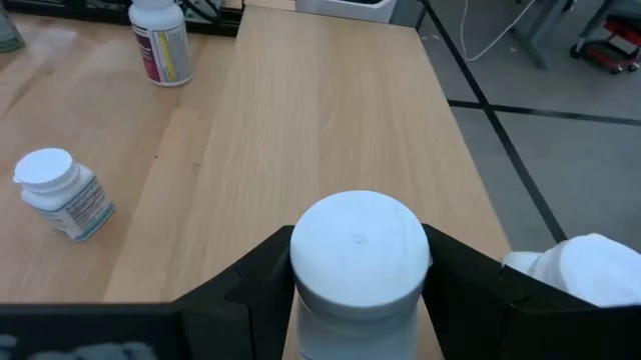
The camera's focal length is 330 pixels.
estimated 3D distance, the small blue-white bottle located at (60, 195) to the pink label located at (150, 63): 24.7 cm
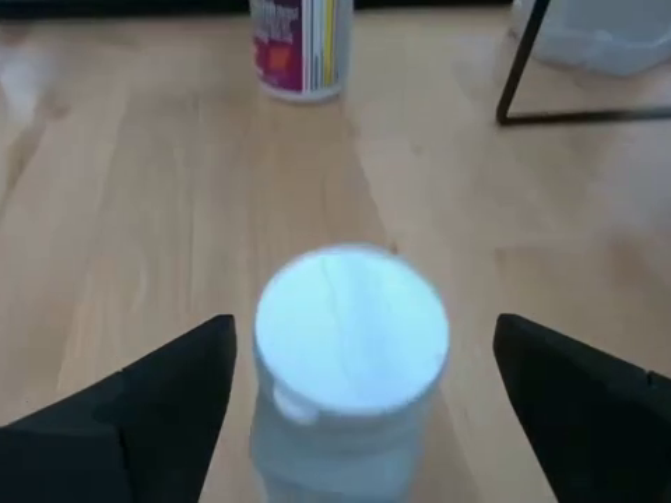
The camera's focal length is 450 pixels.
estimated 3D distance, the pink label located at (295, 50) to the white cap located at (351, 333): 23.4 cm
